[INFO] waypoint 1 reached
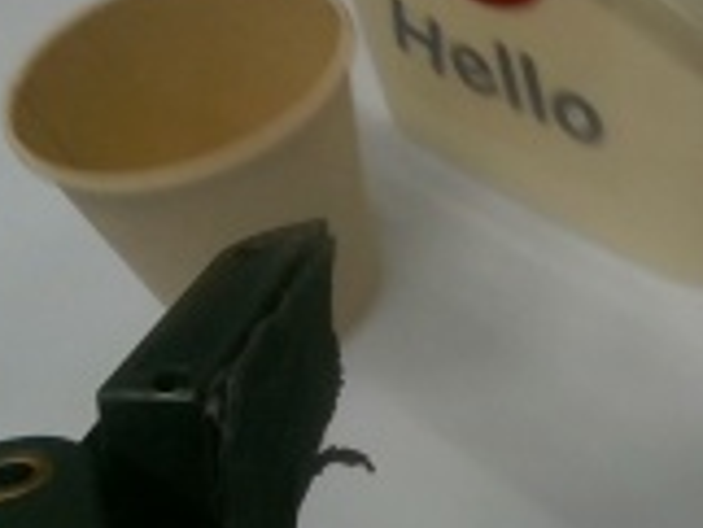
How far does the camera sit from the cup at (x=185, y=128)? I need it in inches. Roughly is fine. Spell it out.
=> ten inches
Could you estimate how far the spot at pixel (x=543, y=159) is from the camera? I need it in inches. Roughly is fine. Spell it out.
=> ten inches
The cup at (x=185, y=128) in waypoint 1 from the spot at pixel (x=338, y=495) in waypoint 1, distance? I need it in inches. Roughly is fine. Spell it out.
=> four inches
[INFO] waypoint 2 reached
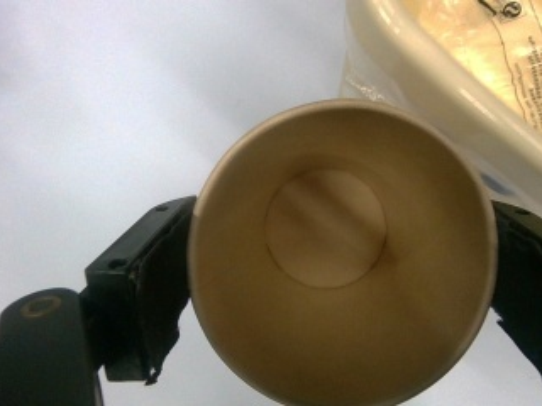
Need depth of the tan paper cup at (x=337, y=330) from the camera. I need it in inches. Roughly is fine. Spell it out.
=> five inches
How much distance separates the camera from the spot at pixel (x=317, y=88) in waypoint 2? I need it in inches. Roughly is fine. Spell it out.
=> ten inches
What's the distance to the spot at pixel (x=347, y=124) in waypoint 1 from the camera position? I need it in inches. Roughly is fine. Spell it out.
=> eight inches
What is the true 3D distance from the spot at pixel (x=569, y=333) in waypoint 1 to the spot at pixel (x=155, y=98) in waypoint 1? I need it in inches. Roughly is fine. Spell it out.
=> five inches
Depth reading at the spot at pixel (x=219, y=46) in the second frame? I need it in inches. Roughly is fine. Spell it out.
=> ten inches
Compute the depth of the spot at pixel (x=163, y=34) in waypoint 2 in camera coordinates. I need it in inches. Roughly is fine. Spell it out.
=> ten inches
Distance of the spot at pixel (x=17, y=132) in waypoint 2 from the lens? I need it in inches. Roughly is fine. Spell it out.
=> ten inches
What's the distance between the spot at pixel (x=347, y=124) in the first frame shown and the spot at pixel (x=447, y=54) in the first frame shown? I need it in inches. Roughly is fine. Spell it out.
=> two inches
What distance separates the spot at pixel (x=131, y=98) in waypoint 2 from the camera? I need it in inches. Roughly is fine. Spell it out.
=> ten inches
